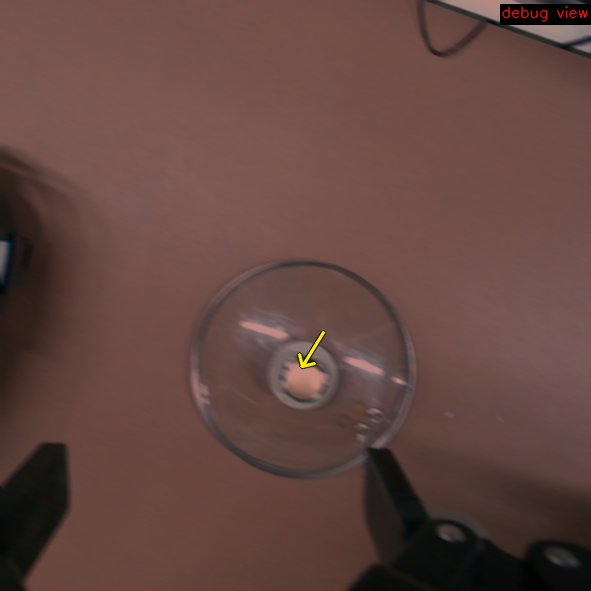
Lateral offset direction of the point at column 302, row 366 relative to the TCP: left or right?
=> Right
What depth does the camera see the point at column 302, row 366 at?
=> 49.9 centimeters
